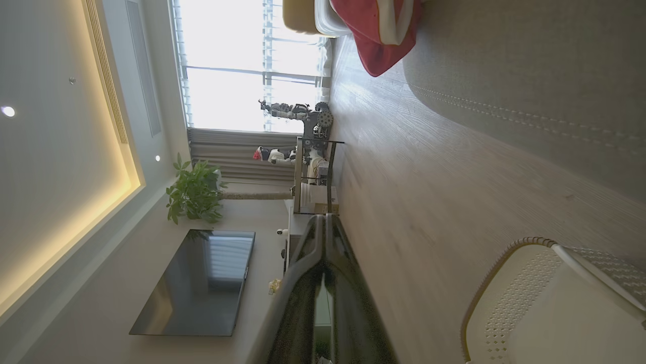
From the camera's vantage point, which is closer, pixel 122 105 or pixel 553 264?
pixel 553 264

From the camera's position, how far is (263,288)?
7.772 ft

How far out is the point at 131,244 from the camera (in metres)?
3.012

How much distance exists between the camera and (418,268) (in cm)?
97.3

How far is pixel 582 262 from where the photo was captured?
308 millimetres

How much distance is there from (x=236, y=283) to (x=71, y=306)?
5.183 ft

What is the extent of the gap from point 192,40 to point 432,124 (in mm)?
3928

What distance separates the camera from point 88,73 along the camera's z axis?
2667 millimetres

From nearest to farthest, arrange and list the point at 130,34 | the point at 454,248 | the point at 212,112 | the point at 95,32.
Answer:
the point at 454,248 → the point at 95,32 → the point at 130,34 → the point at 212,112

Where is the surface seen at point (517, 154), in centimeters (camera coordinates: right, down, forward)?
(43.0, -5.9, 54.4)

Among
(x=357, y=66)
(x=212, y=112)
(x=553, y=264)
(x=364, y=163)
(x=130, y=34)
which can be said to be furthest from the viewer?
(x=212, y=112)

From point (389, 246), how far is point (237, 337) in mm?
1559

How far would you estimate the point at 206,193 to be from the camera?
3.554m

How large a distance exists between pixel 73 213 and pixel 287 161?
240.6cm

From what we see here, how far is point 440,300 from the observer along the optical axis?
32.28 inches

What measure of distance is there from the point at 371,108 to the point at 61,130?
2975 millimetres

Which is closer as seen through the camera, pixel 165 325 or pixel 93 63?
pixel 165 325

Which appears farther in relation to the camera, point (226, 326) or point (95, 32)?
point (95, 32)

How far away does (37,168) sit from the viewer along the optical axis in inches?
84.73

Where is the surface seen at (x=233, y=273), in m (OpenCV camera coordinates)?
(-0.874, 0.903, 2.486)

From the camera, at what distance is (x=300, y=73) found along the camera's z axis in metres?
3.773

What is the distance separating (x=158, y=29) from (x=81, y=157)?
6.602 feet

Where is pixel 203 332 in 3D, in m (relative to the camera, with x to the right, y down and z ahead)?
(-0.963, 1.229, 2.032)
